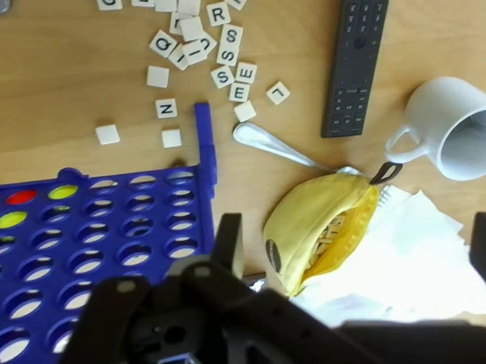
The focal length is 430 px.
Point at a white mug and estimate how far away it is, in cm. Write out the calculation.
Pixel: (433, 110)
Opposite edges: (437, 168), (478, 89)
Size in the image = √((478 - 437)² + (168 - 89)²) = 89 px
Physical size ≈ 8.6 cm
Depth = focal length · physical size / size in the image = 430 · 8.6 / 89 = 41.6 cm
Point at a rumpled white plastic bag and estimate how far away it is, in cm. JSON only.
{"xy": [415, 266], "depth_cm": 66.9}
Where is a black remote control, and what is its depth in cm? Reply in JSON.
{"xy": [359, 52], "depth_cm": 42.1}
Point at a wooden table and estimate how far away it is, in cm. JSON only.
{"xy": [290, 27], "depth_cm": 41.7}
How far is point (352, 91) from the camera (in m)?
0.447
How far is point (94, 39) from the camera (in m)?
0.390
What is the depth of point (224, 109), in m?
0.455
